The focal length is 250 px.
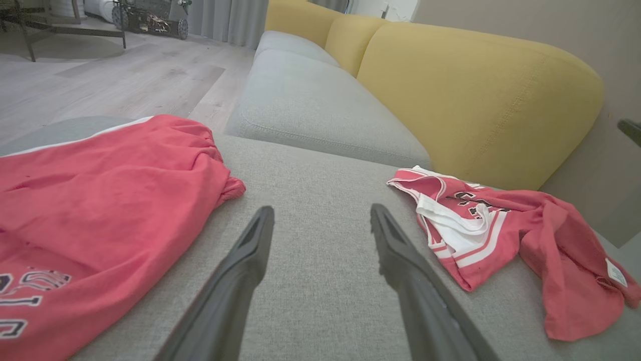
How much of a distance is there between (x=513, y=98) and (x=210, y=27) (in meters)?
3.557

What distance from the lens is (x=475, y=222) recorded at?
30.4 centimetres

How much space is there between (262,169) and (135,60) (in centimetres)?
201.3

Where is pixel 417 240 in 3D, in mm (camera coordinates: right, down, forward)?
(111, 57, 279)

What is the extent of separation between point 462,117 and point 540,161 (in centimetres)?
23.2

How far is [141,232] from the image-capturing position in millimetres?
183

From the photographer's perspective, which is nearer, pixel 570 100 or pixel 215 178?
pixel 215 178

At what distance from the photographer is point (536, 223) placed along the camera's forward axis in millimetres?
306

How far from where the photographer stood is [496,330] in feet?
0.706

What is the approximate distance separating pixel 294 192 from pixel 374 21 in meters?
1.625

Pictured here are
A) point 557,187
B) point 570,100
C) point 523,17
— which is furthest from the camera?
point 523,17

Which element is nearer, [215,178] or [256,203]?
[215,178]

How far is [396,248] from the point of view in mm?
79

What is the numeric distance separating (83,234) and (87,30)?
235.8 centimetres

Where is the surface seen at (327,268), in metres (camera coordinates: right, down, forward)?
(0.006, 0.070, 0.220)

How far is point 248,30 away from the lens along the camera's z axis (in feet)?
10.125

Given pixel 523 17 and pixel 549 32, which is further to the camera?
pixel 523 17

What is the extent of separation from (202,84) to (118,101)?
58.0 cm

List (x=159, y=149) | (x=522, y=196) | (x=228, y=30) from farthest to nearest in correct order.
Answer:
(x=228, y=30) > (x=522, y=196) > (x=159, y=149)

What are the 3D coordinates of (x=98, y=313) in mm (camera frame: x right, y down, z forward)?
(-124, 68, 130)

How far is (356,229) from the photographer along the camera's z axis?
0.888 ft

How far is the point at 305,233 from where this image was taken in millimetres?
245

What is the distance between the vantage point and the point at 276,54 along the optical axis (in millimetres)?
1222
